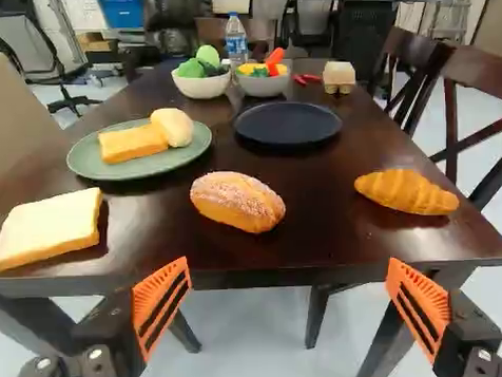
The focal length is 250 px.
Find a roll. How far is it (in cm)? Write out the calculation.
Position in the image: (172, 126)
Endpoints: (162, 109), (189, 142)
Size in the image = sqrt((189 - 162)**2 + (142 - 109)**2) = 43 px
Physical size ~ 8.2 cm
Depth = focal length * physical size / size in the image = 250 * 8.2 / 43 = 47.7 cm
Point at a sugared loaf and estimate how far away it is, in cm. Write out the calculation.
Position in the image: (238, 202)
Endpoints: (192, 185), (283, 216)
Size in the image = sqrt((283 - 192)**2 + (216 - 185)**2) = 96 px
Physical size ~ 12.4 cm
Depth = focal length * physical size / size in the image = 250 * 12.4 / 96 = 32.3 cm
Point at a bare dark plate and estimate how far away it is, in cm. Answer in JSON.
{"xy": [288, 121], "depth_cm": 60.5}
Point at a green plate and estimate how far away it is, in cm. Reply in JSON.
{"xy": [99, 168], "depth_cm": 42.5}
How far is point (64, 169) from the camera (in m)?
0.431
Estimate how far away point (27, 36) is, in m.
1.925
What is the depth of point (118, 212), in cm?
35.3
